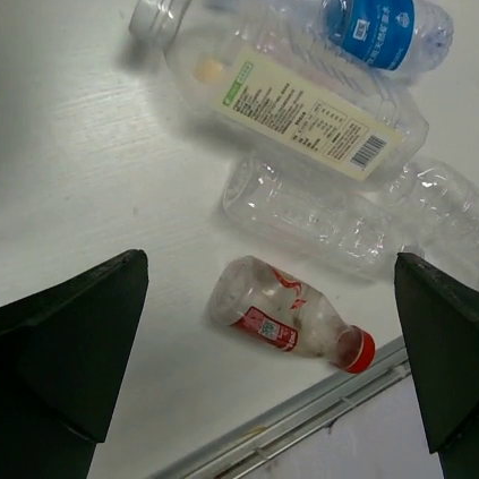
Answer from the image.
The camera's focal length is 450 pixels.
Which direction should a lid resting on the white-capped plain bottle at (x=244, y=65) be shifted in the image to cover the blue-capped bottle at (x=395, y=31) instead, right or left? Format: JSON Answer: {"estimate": "right"}
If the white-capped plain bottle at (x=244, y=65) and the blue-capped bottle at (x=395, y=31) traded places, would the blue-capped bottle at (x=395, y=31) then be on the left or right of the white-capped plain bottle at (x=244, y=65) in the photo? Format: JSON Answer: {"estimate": "left"}
